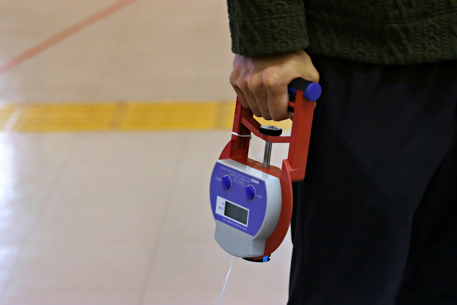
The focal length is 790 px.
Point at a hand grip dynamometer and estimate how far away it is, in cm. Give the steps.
Pixel: (260, 183)
Endpoints: (233, 254), (297, 78)
Apparent size = √((297 - 233)² + (254 - 78)²) = 187 px
Real size ≈ 22.4 cm
Depth = focal length × real size / apparent size = 790 × 22.4 / 187 = 94.6 cm
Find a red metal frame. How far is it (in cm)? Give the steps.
Pixel: (289, 164)
Endpoints: (276, 248), (297, 90)
Apparent size = √((297 - 276)² + (248 - 90)²) = 159 px
Real size ≈ 18.6 cm
Depth = focal length × real size / apparent size = 790 × 18.6 / 159 = 92.4 cm
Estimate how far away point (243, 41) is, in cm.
88.7
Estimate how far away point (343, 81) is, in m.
0.902
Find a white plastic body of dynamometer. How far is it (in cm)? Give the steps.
Pixel: (243, 211)
Endpoints: (239, 162), (249, 257)
Apparent size = √((249 - 239)² + (257 - 162)²) = 96 px
Real size ≈ 11.5 cm
Depth = focal length × real size / apparent size = 790 × 11.5 / 96 = 94.6 cm
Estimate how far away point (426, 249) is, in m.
1.044
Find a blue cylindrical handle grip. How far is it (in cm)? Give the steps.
Pixel: (306, 88)
Endpoints: (289, 84), (321, 93)
Apparent size = √((321 - 289)² + (93 - 84)²) = 33 px
Real size ≈ 3.7 cm
Depth = focal length × real size / apparent size = 790 × 3.7 / 33 = 88.6 cm
